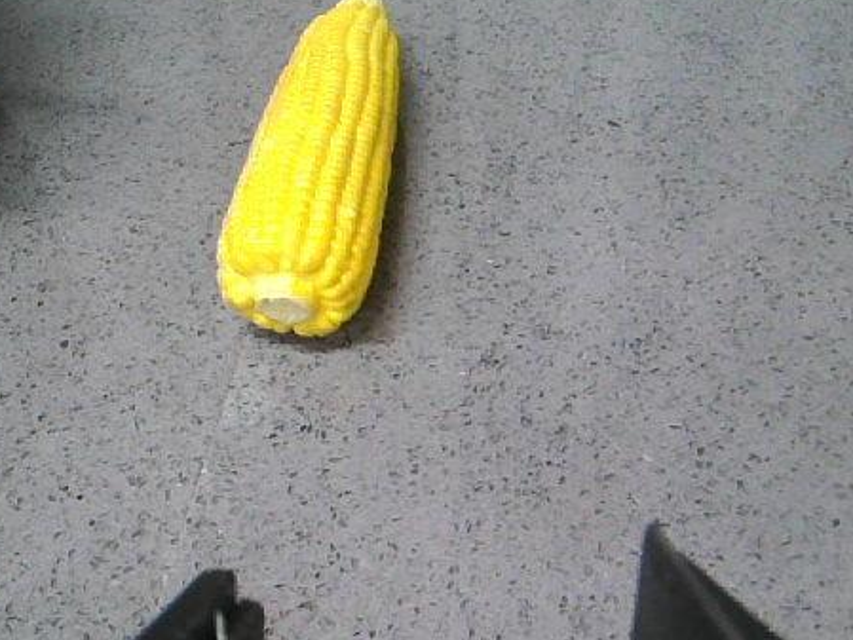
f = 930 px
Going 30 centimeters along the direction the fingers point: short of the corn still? No
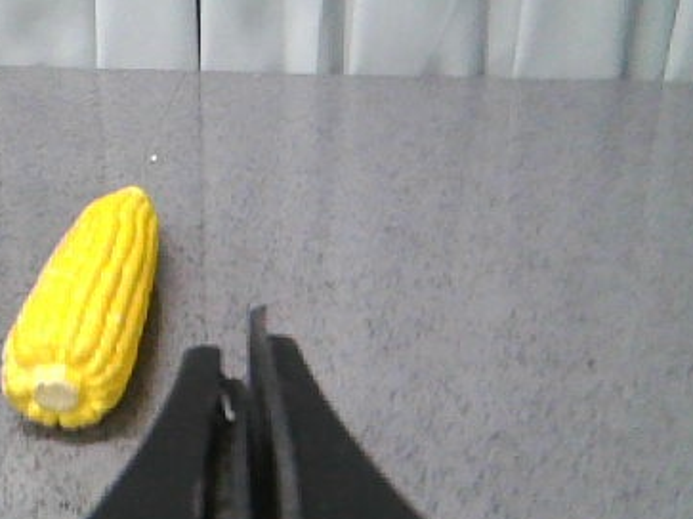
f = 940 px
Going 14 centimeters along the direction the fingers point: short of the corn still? Yes
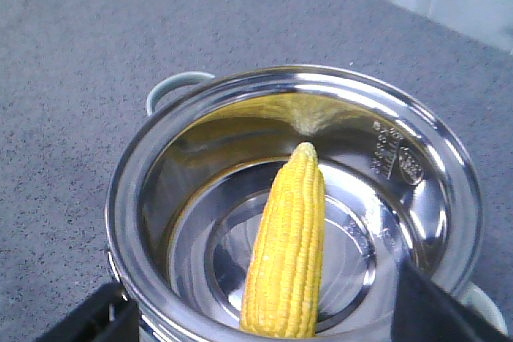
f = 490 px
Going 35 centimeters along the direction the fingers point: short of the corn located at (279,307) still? No
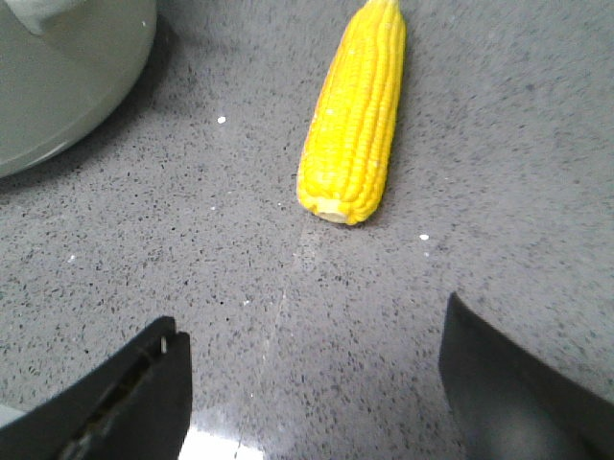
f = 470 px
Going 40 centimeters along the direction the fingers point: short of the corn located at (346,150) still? No
